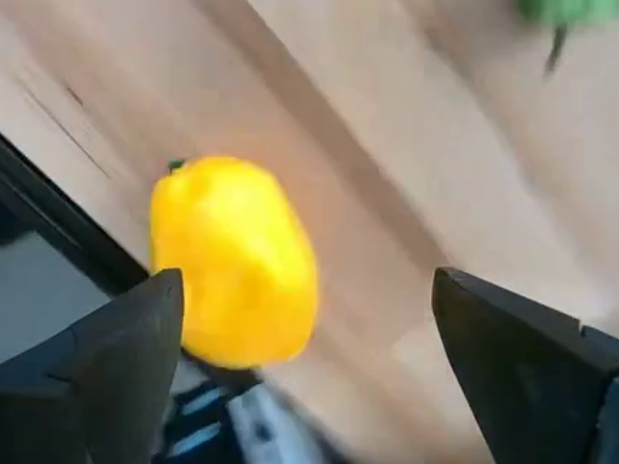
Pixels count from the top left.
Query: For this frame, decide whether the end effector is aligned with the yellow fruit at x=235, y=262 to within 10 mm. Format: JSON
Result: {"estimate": false}
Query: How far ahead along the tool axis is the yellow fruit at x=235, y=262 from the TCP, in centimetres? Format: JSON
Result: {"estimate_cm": 1.9}
